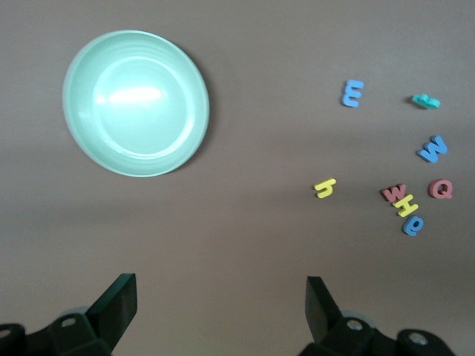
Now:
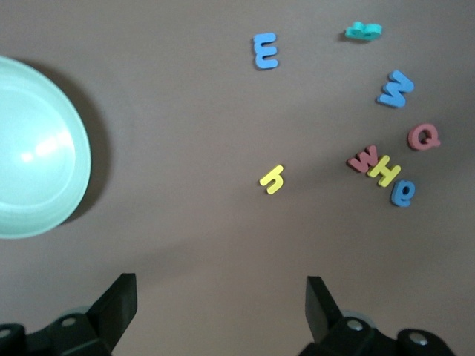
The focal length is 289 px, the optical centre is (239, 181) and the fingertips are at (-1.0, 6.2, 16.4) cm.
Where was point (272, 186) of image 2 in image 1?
[323, 192]
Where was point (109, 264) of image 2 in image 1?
[182, 215]
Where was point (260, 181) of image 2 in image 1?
[315, 186]
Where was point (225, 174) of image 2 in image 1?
[292, 173]
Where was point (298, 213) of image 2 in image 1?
[334, 218]
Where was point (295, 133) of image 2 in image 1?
[352, 158]
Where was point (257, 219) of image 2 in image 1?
[302, 213]
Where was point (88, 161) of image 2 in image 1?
[202, 131]
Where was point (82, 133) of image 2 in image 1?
[203, 109]
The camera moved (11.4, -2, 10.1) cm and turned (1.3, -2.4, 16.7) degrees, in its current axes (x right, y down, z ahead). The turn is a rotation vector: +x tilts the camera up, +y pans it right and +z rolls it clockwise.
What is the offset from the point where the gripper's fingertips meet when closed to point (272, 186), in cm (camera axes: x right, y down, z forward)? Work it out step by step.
Same point in image 1: (323, 192)
Lens distortion: small
Without the rotation = (323, 192) rotated by (-1.3, 2.4, -16.7) degrees = (337, 172)
Shift in x = 337 - 272 = 65 px
Pixels from centre = 337 - 239 = 98 px
Depth = (focal length × move right - pixels from centre × move ahead) / shift = (289 × 11.4 - 98 × 10.1) / 65 = (3294.6 - 989.8) / 65 = 2304.8 / 65 = 35.5 cm
Right of the camera = (x - centre x) × depth / focal length = (272 - 239) × 35.5 / 289 = 4.1 cm
Down from the camera = (y - centre y) × depth / focal length = (186 - 181) × 35.5 / 289 = 0.6 cm
From the fingertips = (right, down, depth) - fingertips = (4.1, 0.6, 35.5) - (-1.0, 6.2, 16.4) = (5.1, -5.6, 19.1) cm
Would the fingertips close on that exact spot? no
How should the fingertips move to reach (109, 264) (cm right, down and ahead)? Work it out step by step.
Same point in image 1: (182, 215)
Lens distortion: small
Without the rotation = (182, 215) rotated by (-1.3, 2.4, -16.7) degrees = (207, 235)
Shift in x = 207 - 109 = 98 px
Pixels from centre = 207 - 239 = -32 px
Depth = (focal length × move right - pixels from centre × move ahead) / shift = (289 × 11.4 - (-32) × 10.1) / 98 = (3294.6 - (-323.2)) / 98 = 3617.8 / 98 = 36.9 cm
Right of the camera ≈ -16.8 cm
Down from the camera ≈ 10.7 cm
From the fingertips = (right, down, depth) - fingertips = (-16.8, 10.7, 36.9) - (-1.0, 6.2, 16.4) = (-15.8, 4.5, 20.5) cm
Would the fingertips close on that exact spot? no
